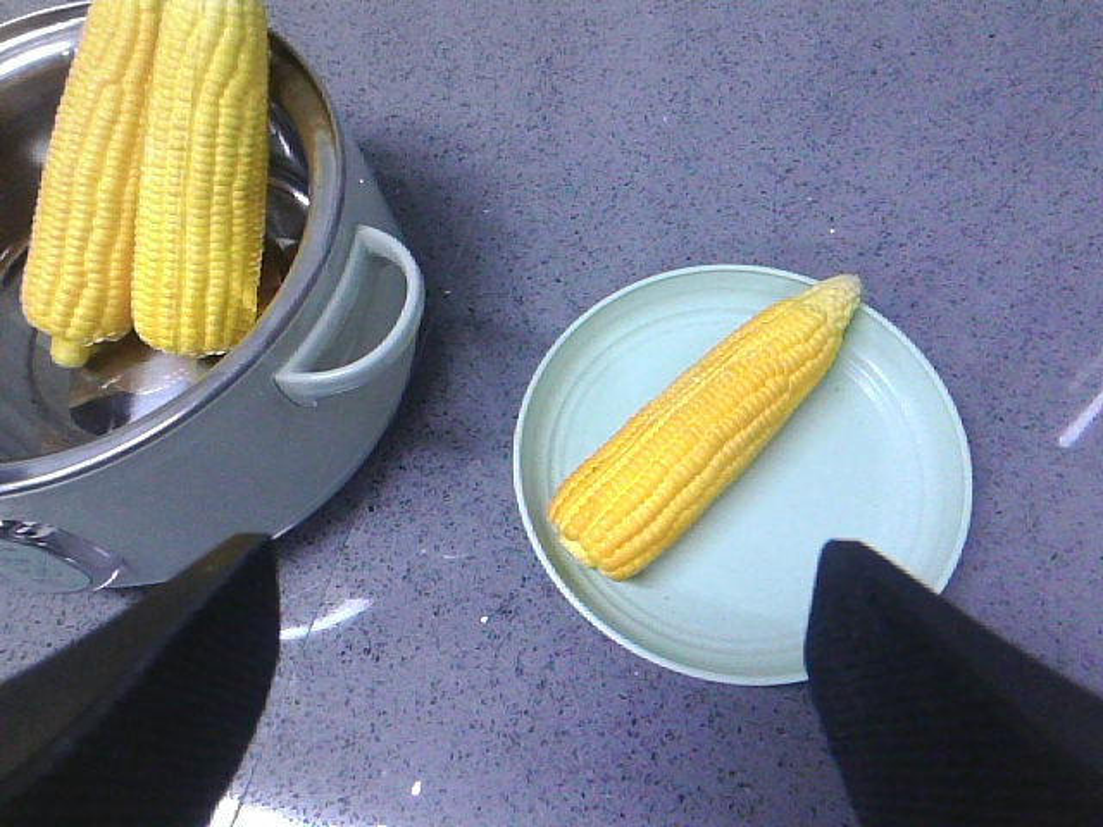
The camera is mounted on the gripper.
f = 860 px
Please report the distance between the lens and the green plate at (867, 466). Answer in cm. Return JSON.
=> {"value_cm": 38.8}
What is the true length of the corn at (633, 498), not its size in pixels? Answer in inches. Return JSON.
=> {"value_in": 7.0}
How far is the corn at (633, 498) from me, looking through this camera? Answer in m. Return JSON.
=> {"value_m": 0.351}
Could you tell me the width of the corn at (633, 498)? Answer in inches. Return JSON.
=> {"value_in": 1.9}
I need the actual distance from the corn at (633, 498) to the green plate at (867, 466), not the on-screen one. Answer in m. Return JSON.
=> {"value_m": 0.115}
